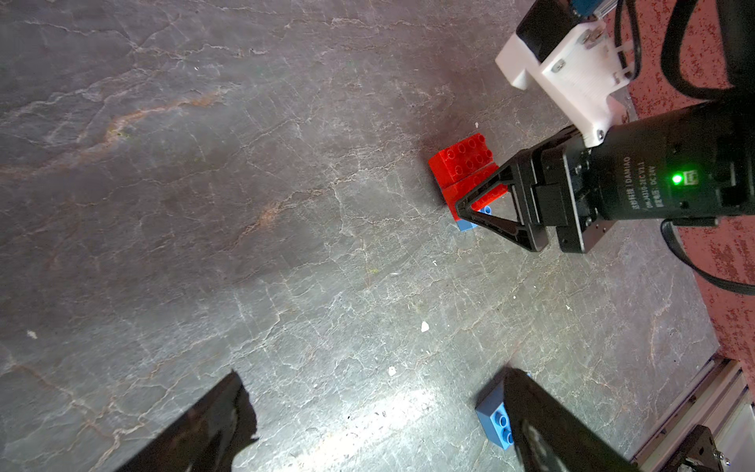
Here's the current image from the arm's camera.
Query: Is the red lego brick at (x=468, y=156) narrow enough for the jaws at an opening of 5 cm? True or false?
Result: True
Query: Hey, the place where the red lego brick at (x=468, y=156) is: how would the blue lego brick at (x=491, y=412) have to move to get there, in the camera's left/right, up/down and forward/back?
Result: Left 1.5 cm; up 22.7 cm; forward 1.9 cm
